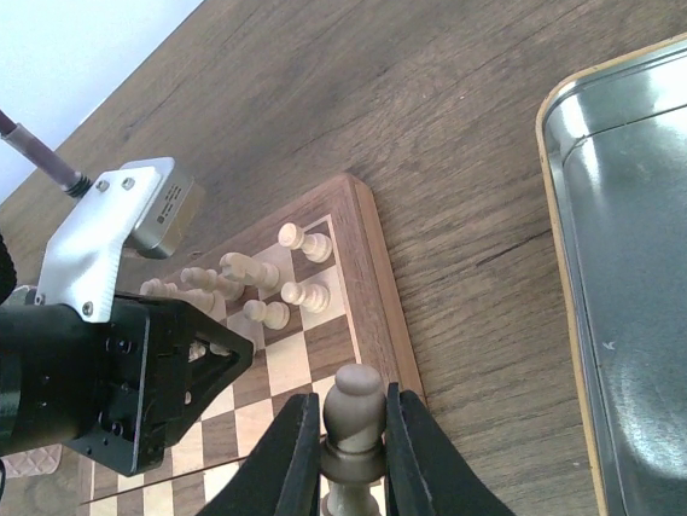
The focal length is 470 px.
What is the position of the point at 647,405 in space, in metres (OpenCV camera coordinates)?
(0.122, 0.059, 0.188)

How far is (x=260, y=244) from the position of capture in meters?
0.312

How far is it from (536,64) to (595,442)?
198 mm

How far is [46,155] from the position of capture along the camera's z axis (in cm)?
20.8

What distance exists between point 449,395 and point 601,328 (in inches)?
3.12

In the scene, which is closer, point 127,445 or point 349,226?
point 127,445

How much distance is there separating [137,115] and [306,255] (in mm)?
349

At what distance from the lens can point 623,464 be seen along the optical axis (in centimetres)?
18.7

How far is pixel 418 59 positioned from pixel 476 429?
0.746 feet

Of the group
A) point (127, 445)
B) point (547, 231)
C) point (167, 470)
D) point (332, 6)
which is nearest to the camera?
point (127, 445)

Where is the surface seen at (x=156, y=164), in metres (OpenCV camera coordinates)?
(-0.084, -0.042, 0.210)

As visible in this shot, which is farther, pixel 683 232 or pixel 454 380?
pixel 454 380

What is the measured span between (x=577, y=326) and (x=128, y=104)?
0.538 metres

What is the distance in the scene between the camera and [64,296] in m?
0.197

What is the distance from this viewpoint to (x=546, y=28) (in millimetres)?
259

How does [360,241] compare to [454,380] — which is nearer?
[454,380]

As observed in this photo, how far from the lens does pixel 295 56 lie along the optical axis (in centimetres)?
38.3

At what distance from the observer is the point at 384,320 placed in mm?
244

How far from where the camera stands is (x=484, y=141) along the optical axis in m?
0.264

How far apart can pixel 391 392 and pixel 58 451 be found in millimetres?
459

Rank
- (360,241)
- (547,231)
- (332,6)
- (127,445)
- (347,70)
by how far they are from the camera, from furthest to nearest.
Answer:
(332,6) → (347,70) → (360,241) → (547,231) → (127,445)

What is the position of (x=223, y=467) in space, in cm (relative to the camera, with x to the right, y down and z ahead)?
(-7.1, 12.5, 28.1)

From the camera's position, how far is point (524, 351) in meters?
0.224
